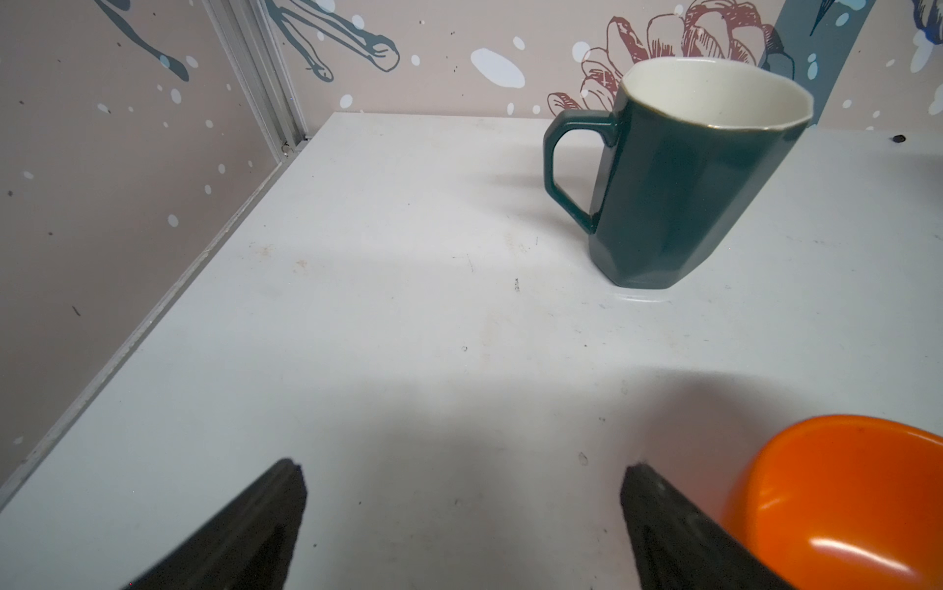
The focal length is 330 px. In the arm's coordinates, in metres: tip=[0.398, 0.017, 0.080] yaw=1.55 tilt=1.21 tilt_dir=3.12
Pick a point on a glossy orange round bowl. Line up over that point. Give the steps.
Glossy orange round bowl: at (836, 500)
Going straight down, the gripper lands at: (469, 524)
Gap right in the picture ≈ 0.134 m
Gap up in the picture ≈ 0.001 m
Picture right, in the arm's axes = (cos(yaw), sin(yaw)) = (cos(1.55), sin(1.55)) = (0.021, 1.000)
Picture up, in the arm's axes = (-sin(yaw), cos(yaw)) = (-1.000, 0.021)
Move = gap right × picture right + gap up × picture up = 0.134 × (0.021, 1.000) + 0.001 × (-1.000, 0.021) = (0.002, 0.134) m
Target = tip + move = (0.398, 0.017) + (0.002, 0.134) = (0.400, 0.151) m
Length of the move = √(0.002² + 0.134²) = 0.134 m
Lined up before the move (within 0.02 m)? 0.134 ≥ 0.02, so no
